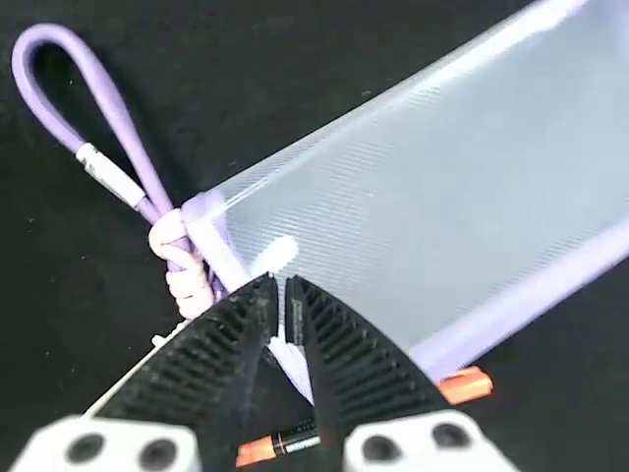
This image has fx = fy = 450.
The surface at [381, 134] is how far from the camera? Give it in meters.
About 0.204 meters.
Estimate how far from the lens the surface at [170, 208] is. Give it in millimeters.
About 192 millimeters.
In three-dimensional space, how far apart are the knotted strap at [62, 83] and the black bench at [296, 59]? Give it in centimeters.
About 9.8 centimeters.
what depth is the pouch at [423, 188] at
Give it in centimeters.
About 21.2 centimeters.
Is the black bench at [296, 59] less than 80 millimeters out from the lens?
No.
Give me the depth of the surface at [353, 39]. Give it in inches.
About 7.5 inches.
